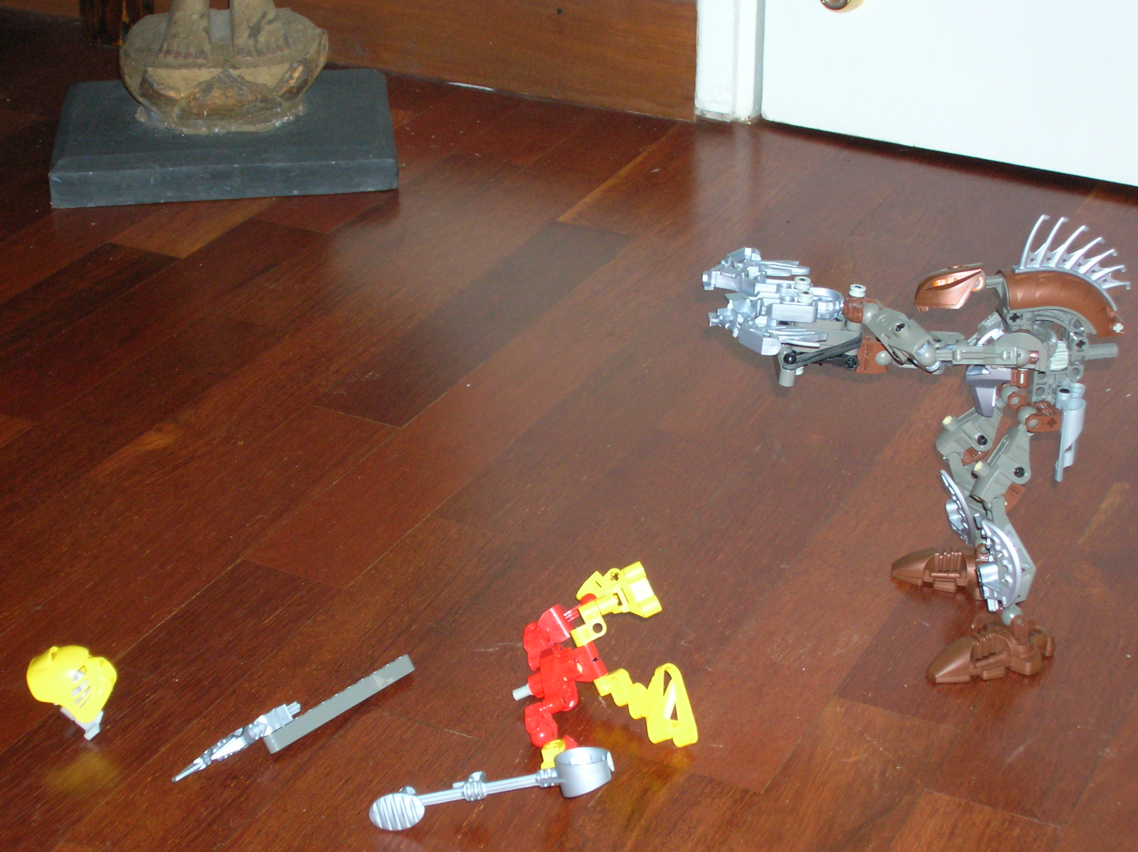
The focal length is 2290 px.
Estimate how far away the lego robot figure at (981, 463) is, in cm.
106.7
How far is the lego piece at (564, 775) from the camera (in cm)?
97.3
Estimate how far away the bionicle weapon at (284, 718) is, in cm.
102.3
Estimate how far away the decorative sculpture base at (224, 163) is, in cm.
166.0
